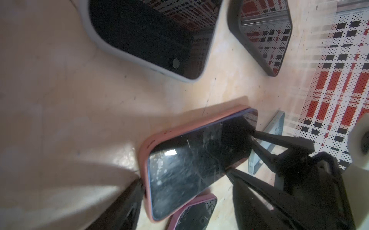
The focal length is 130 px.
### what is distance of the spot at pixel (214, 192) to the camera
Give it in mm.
186

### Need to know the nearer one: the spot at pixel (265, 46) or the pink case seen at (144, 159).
pink case seen at (144, 159)

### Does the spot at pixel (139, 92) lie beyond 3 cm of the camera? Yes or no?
Yes.

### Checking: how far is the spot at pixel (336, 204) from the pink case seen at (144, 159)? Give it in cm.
17.2

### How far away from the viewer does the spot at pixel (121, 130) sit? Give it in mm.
78

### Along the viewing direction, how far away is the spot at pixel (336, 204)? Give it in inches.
4.6

